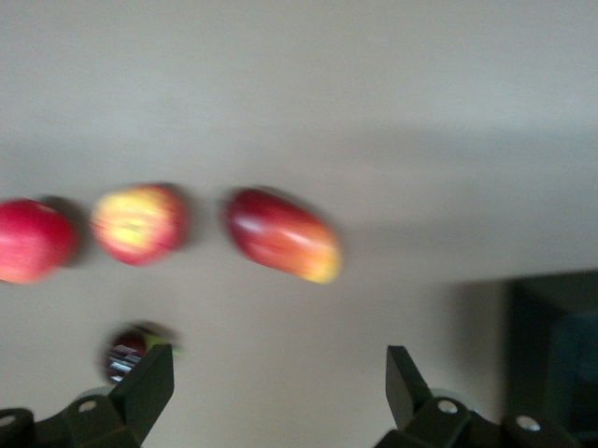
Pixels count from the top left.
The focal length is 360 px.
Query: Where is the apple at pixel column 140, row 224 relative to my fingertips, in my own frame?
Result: Left 13.1 cm, up 5.2 cm, forward 15.7 cm
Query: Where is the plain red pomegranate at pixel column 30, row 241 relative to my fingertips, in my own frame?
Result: Left 23.3 cm, up 3.6 cm, forward 16.1 cm
